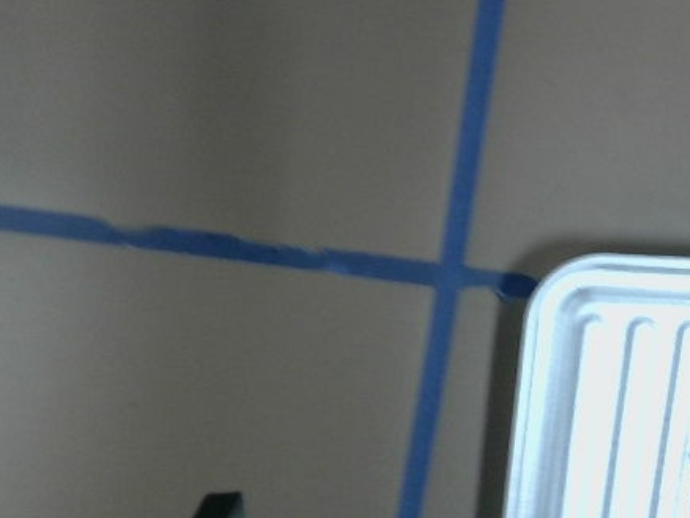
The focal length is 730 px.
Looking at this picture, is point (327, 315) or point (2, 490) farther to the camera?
point (2, 490)

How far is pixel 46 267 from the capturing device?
0.29m

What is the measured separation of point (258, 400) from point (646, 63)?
0.20 m

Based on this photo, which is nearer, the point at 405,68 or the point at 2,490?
the point at 405,68

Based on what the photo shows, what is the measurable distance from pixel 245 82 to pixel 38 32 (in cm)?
7.6

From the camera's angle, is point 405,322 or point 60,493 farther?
point 60,493

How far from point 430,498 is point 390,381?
53mm

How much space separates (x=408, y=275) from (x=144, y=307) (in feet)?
0.34

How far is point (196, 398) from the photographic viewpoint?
11.82 inches

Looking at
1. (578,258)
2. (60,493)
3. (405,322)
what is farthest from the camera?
(60,493)

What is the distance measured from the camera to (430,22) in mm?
269

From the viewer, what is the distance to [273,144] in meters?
0.28

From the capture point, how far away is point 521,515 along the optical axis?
301 millimetres

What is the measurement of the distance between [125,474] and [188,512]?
0.03m

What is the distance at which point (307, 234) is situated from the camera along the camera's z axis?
28.5 cm

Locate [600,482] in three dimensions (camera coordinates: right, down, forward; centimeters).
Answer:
(10.5, 9.2, 29.7)

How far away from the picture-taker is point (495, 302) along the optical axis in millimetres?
287

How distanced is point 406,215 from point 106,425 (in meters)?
0.15

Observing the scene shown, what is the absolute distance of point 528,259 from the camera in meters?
0.28

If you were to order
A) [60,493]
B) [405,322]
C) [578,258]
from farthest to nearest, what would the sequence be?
[60,493] → [405,322] → [578,258]

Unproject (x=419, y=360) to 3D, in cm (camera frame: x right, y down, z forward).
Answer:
(3.0, 4.1, 29.3)

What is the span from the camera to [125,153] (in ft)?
0.93

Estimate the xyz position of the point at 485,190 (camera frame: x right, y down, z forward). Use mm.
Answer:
(54, -26, 279)
